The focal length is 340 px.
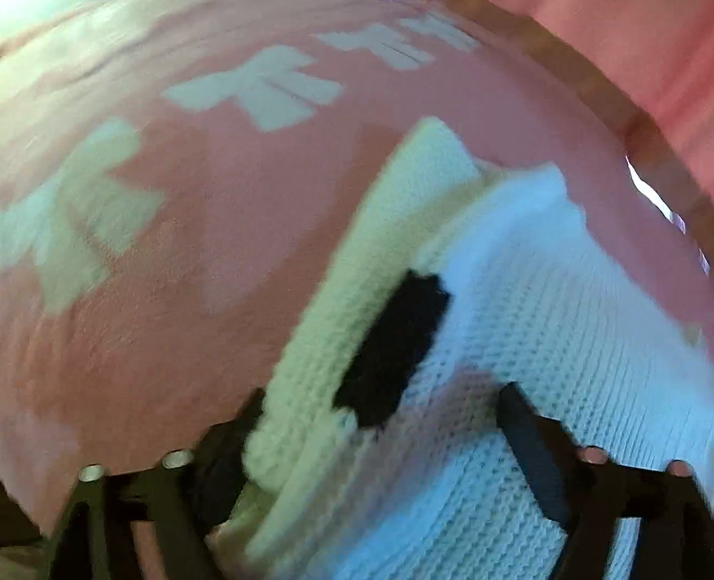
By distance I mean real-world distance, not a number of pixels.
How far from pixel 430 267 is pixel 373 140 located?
0.096 meters

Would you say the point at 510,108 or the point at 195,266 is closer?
the point at 195,266

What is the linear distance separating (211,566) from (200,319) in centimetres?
8.8

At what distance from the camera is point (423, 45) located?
0.275 m

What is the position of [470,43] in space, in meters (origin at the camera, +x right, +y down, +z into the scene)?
(0.131, -0.305, 0.314)

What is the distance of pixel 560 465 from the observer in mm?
65

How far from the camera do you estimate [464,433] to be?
109mm

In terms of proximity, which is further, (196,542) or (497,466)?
(497,466)

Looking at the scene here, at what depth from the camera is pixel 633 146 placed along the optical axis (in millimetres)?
331

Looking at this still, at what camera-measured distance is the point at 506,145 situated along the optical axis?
22.5 cm

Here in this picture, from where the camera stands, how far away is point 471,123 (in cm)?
22.5

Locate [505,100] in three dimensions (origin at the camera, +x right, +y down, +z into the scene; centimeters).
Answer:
(13.9, -18.6, 26.5)

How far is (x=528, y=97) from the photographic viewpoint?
284mm

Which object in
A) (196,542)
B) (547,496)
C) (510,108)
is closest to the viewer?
(196,542)

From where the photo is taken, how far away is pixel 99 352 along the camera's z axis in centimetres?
9.5

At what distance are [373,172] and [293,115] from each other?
61 mm

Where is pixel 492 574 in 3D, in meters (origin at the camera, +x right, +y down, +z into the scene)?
(0.047, 0.104, 0.083)

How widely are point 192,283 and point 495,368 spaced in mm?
123

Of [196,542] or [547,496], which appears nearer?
[196,542]

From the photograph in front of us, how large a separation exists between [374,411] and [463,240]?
8.3cm

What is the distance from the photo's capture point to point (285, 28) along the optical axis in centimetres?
22.7

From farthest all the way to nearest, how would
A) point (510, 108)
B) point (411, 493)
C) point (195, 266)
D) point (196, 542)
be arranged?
1. point (510, 108)
2. point (195, 266)
3. point (411, 493)
4. point (196, 542)

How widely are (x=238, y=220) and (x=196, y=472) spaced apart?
0.330ft
